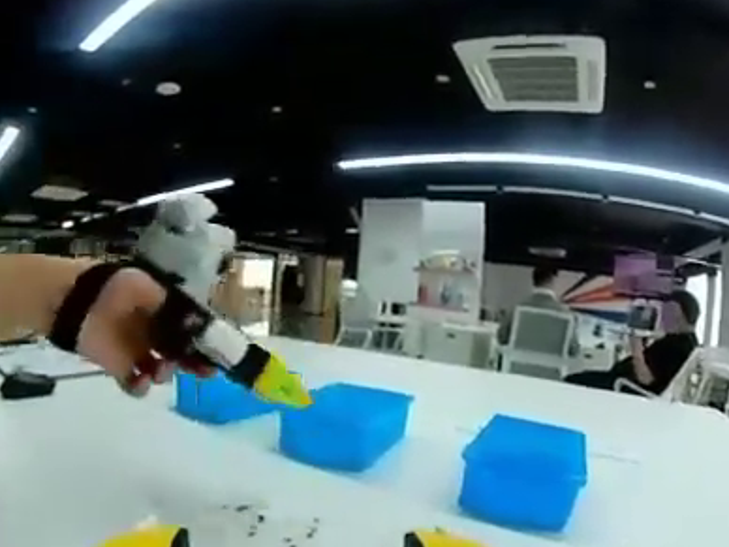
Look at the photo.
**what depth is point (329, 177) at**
185.3 in from the camera.

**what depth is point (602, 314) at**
174.1 in from the camera.

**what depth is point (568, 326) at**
97.2 in from the camera.

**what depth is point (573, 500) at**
10.6 in from the camera.

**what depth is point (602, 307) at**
175.6 in from the camera.

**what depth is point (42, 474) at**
9.3 in from the camera.

